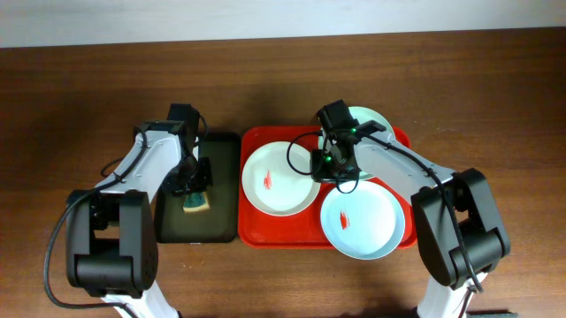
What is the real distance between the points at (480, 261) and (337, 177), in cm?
38.3
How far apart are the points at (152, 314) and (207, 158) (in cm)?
34.7
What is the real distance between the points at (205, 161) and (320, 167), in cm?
23.9
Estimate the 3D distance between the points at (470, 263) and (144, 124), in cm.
51.7
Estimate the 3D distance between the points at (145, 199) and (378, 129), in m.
0.386
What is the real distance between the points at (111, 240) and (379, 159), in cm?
38.5
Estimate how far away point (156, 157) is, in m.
0.575
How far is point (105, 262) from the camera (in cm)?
47.4
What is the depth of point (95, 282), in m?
0.476
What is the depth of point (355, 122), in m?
0.744
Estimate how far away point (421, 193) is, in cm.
49.2
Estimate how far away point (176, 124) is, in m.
0.665
